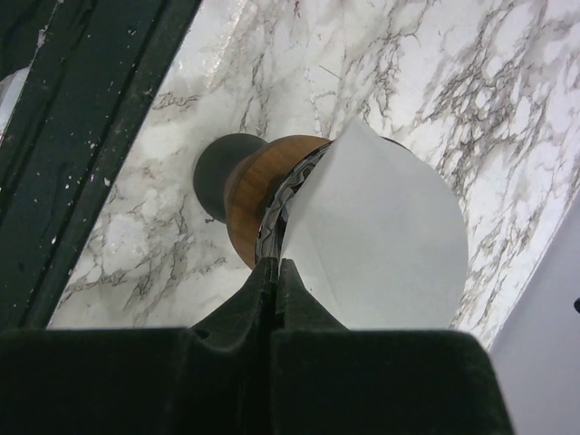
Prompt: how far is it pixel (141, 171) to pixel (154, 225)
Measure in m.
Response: 0.05 metres

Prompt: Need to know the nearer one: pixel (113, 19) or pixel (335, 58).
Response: pixel (113, 19)

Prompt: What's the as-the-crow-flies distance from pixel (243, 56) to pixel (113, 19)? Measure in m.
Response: 0.11 metres

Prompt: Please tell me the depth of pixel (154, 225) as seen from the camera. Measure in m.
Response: 0.33 metres

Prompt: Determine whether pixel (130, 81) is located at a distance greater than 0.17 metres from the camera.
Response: yes

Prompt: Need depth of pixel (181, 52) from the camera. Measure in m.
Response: 0.30 metres

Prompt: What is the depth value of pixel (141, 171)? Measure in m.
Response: 0.32 metres

